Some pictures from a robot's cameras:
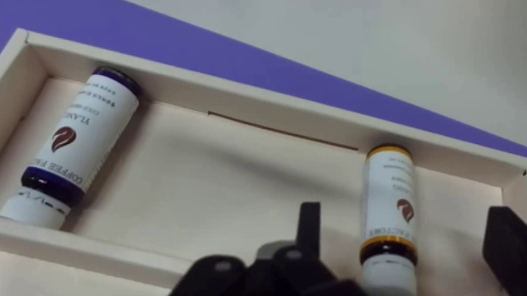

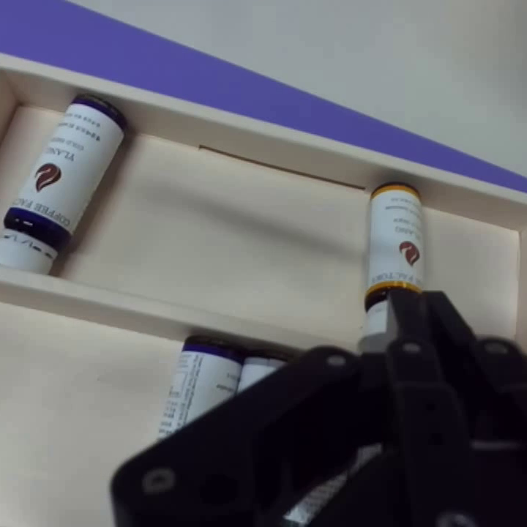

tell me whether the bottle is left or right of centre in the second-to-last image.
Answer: left
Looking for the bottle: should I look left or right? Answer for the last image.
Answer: left
